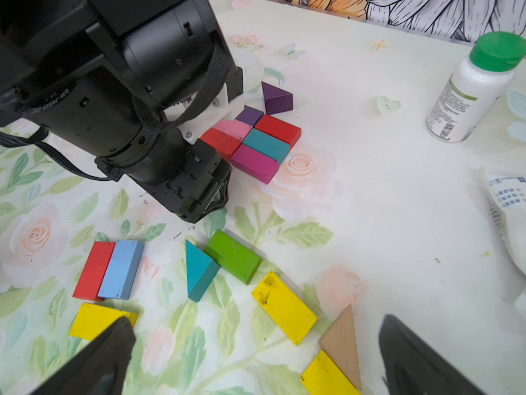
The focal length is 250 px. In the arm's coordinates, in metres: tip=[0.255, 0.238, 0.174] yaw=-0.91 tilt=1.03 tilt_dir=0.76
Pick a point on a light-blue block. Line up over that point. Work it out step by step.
Light-blue block: pixel (119, 276)
Where the gripper would land: (284, 341)
Gap right in the picture ≈ -0.174 m
Gap up in the picture ≈ 0.056 m
Picture right, in the arm's axes = (cos(yaw), sin(yaw)) = (cos(-0.91), sin(-0.91)) = (0.614, -0.790)
Picture up, in the arm's axes = (-sin(yaw), cos(yaw)) = (0.790, 0.614)
Move = gap right × picture right + gap up × picture up = -0.174 × (0.614, -0.790) + 0.056 × (0.790, 0.614) = (-0.063, 0.172) m
Target = tip + move = (0.255, 0.238) + (-0.063, 0.172) = (0.192, 0.410) m
Length of the move = √((-0.063)² + 0.172²) = 0.183 m
Already lined up (within 0.02 m)? 0.183 ≥ 0.02, so no
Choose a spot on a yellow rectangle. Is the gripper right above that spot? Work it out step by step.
Yellow rectangle: pixel (282, 304)
Where the gripper would land: (284, 341)
Gap right in the picture ≈ 0.001 m
Gap up in the picture ≈ 0.028 m
Picture right, in the arm's axes = (cos(yaw), sin(yaw)) = (cos(-0.91), sin(-0.91)) = (0.614, -0.790)
Picture up, in the arm's axes = (-sin(yaw), cos(yaw)) = (0.790, 0.614)
Move = gap right × picture right + gap up × picture up = 0.001 × (0.614, -0.790) + 0.028 × (0.790, 0.614) = (0.023, 0.016) m
Target = tip + move = (0.255, 0.238) + (0.023, 0.016) = (0.278, 0.254) m
Length of the move = √(0.023² + 0.016²) = 0.028 m
Lined up (within 0.02 m)? 0.028 ≥ 0.02, so no
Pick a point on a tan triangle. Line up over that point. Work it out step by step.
Tan triangle: pixel (336, 341)
Where the gripper would land: (284, 341)
Gap right in the picture ≈ 0.045 m
Gap up in the picture ≈ -0.001 m
Picture right, in the arm's axes = (cos(yaw), sin(yaw)) = (cos(-0.91), sin(-0.91)) = (0.614, -0.790)
Picture up, in the arm's axes = (-sin(yaw), cos(yaw)) = (0.790, 0.614)
Move = gap right × picture right + gap up × picture up = 0.045 × (0.614, -0.790) + (-0.001) × (0.790, 0.614) = (0.027, -0.036) m
Target = tip + move = (0.255, 0.238) + (0.027, -0.036) = (0.282, 0.202) m
Length of the move = √(0.027² + (-0.036)²) = 0.045 m
Already lined up (within 0.02 m)? 0.045 ≥ 0.02, so no
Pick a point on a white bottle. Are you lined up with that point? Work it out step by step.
White bottle: pixel (482, 77)
Where the gripper would land: (284, 341)
Gap right in the picture ≈ 0.212 m
Gap up in the picture ≈ 0.208 m
Picture right, in the arm's axes = (cos(yaw), sin(yaw)) = (cos(-0.91), sin(-0.91)) = (0.614, -0.790)
Picture up, in the arm's axes = (-sin(yaw), cos(yaw)) = (0.790, 0.614)
Move = gap right × picture right + gap up × picture up = 0.212 × (0.614, -0.790) + 0.208 × (0.790, 0.614) = (0.294, -0.040) m
Target = tip + move = (0.255, 0.238) + (0.294, -0.040) = (0.549, 0.198) m
Length of the move = √(0.294² + (-0.040)²) = 0.297 m
Lined up (within 0.02 m)? 0.297 ≥ 0.02, so no
